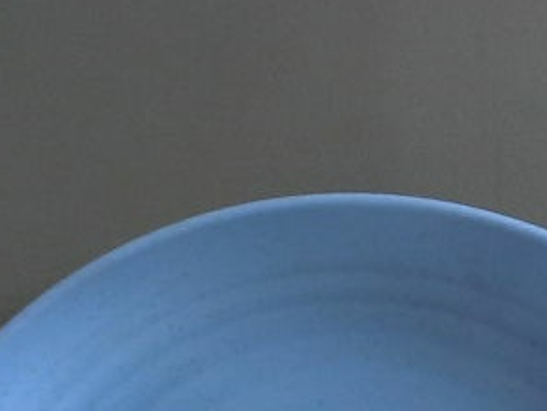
Of the spot at pixel 267,79 and the spot at pixel 152,258, the more distant from the viewpoint is the spot at pixel 267,79.
The spot at pixel 140,126 has a depth from the camera of twenty-three centimetres.
In camera coordinates, the spot at pixel 232,62 has a depth of twenty-three centimetres.
